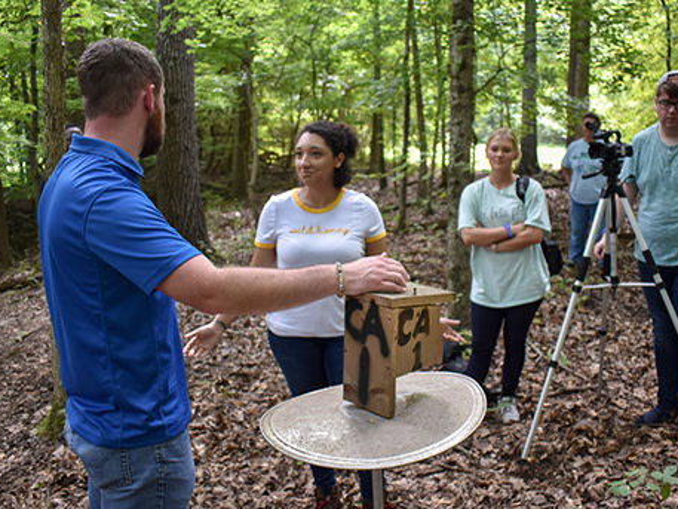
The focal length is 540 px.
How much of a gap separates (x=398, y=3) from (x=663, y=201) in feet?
20.3

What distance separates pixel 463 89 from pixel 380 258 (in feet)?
12.6

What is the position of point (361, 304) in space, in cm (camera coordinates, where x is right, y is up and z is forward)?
(8, -17, 185)

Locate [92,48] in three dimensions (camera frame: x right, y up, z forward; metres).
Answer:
(-0.75, 0.63, 1.74)

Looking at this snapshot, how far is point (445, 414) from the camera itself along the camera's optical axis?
186cm

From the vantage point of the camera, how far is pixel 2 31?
19.1 ft

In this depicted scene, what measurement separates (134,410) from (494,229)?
2.99 metres

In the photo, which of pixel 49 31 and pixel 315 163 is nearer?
pixel 315 163

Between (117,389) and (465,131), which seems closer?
(117,389)

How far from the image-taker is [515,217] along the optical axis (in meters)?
4.05

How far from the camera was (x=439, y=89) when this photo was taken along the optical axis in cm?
940

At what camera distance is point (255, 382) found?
5.34 metres

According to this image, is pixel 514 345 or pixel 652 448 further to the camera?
pixel 514 345

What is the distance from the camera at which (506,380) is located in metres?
4.27

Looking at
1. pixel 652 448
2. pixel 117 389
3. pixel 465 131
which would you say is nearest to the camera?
pixel 117 389

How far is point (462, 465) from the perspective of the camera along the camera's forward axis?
377 cm

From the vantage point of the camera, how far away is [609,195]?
11.7ft

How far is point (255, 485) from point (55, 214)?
282cm

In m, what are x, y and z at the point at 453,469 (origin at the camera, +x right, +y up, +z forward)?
(0.80, -1.50, 3.74)

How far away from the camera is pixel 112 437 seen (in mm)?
1642

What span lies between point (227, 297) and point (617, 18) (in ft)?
22.7

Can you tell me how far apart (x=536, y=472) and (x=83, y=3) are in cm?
577

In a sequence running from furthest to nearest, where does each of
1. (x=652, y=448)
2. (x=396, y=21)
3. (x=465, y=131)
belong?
(x=396, y=21), (x=465, y=131), (x=652, y=448)
